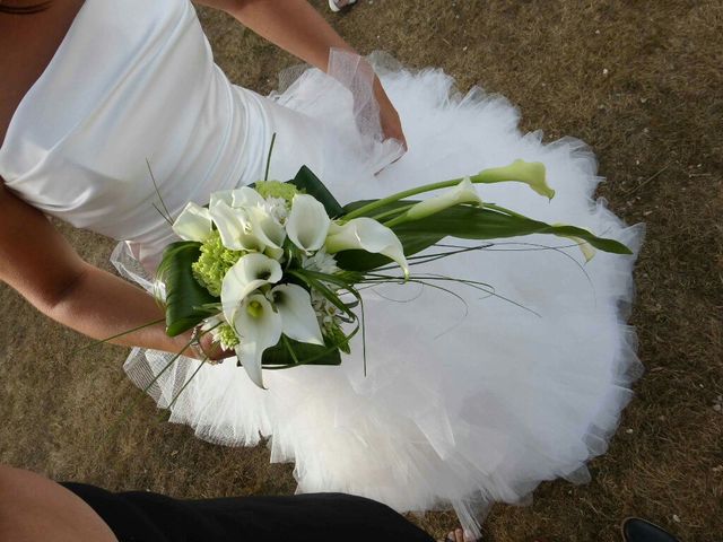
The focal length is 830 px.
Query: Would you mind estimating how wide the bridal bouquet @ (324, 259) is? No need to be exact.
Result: 238 mm
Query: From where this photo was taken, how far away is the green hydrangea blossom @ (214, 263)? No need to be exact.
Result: 986 mm
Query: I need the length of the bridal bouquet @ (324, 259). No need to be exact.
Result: 557 mm
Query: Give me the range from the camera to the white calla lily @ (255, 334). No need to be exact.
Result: 953 mm
